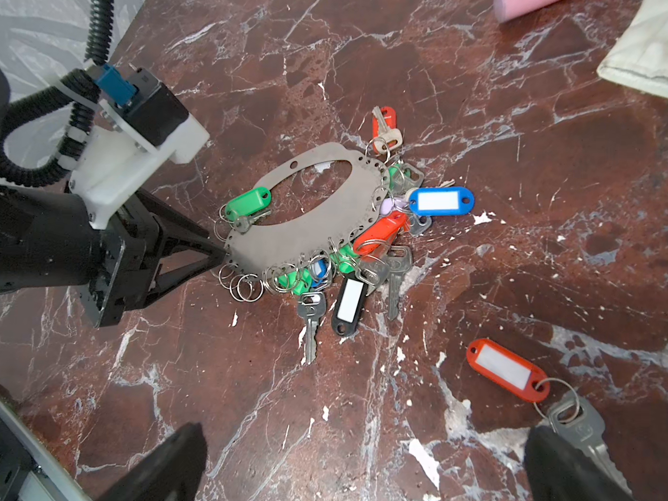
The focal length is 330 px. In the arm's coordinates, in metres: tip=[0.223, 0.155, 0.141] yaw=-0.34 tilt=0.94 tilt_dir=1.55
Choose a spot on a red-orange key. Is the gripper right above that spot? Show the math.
Red-orange key: pixel (502, 366)
Going straight down, the gripper lands at: (439, 418)
Offset right in the image ≈ 0.042 m
Offset up in the image ≈ 0.028 m
Image right, in the arm's axes = (cos(yaw), sin(yaw)) = (cos(-0.34), sin(-0.34)) = (0.943, -0.333)
Image up, in the arm's axes = (-sin(yaw), cos(yaw)) = (0.333, 0.943)
Move = offset right * image right + offset up * image up = 0.042 * (0.943, -0.333) + 0.028 * (0.333, 0.943) = (0.049, 0.012) m
Goal = tip + move = (0.223, 0.155) + (0.049, 0.012) = (0.272, 0.167) m
Distance to move = sqrt(0.049^2 + 0.012^2) = 0.050 m
Lined up (within 0.02 m)? 0.050 >= 0.02, so no
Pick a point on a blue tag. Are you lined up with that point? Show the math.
Blue tag: pixel (441, 199)
Going straight down, the gripper lands at: (439, 418)
Offset right in the image ≈ 0.018 m
Offset up in the image ≈ 0.142 m
Image right, in the arm's axes = (cos(yaw), sin(yaw)) = (cos(-0.34), sin(-0.34)) = (0.943, -0.333)
Image up, in the arm's axes = (-sin(yaw), cos(yaw)) = (0.333, 0.943)
Move = offset right * image right + offset up * image up = 0.018 * (0.943, -0.333) + 0.142 * (0.333, 0.943) = (0.064, 0.128) m
Goal = tip + move = (0.223, 0.155) + (0.064, 0.128) = (0.287, 0.283) m
Distance to move = sqrt(0.064^2 + 0.128^2) = 0.143 m
Lined up (within 0.02 m)? 0.143 >= 0.02, so no
